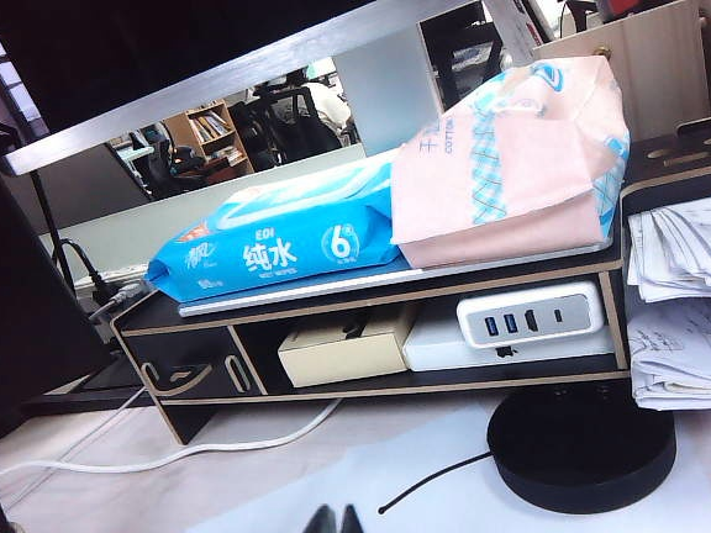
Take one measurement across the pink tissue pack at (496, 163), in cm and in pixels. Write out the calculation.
Physical size ≈ 13.9 cm
Endpoints: (392, 180), (628, 142)
Size in the image = sqrt((628 - 392)^2 + (180 - 142)^2) = 239 px
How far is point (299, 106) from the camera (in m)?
4.03
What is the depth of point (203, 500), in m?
0.39
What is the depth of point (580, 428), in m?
0.31
